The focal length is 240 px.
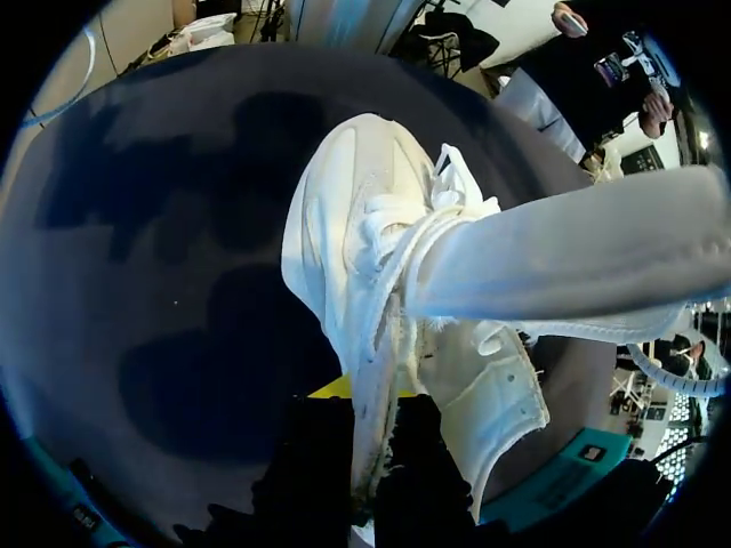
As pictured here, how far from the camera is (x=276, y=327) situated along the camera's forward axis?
0.162m

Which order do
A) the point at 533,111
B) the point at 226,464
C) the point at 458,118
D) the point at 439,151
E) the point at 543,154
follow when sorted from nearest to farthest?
the point at 226,464 < the point at 439,151 < the point at 458,118 < the point at 543,154 < the point at 533,111

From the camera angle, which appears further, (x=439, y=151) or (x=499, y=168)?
(x=499, y=168)

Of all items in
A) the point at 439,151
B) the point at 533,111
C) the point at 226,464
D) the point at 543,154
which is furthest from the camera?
the point at 533,111

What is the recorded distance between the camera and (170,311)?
0.456 ft

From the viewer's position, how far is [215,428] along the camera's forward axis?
13.4 cm

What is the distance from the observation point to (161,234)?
0.143m

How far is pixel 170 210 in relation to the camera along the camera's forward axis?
0.147 m

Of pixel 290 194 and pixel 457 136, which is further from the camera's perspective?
pixel 457 136

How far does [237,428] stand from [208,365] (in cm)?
5.3

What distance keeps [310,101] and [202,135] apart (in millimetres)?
114

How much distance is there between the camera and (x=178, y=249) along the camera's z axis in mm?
146

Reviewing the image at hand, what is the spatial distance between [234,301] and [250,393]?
0.068m

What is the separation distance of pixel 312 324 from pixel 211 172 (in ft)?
0.502

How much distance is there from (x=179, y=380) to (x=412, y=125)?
13.00 inches

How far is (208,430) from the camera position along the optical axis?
5.18 inches

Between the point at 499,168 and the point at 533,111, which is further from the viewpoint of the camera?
the point at 533,111

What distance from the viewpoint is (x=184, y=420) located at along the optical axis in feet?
0.416

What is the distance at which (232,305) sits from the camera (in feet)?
0.506

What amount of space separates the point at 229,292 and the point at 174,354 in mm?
69

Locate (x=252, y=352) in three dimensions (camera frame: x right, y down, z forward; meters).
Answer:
(-0.078, 0.051, 0.154)

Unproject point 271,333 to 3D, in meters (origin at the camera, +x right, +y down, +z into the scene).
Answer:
(-0.065, 0.038, 0.160)

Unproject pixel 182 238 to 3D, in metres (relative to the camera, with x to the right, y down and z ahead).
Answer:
(-0.141, -0.033, 0.148)
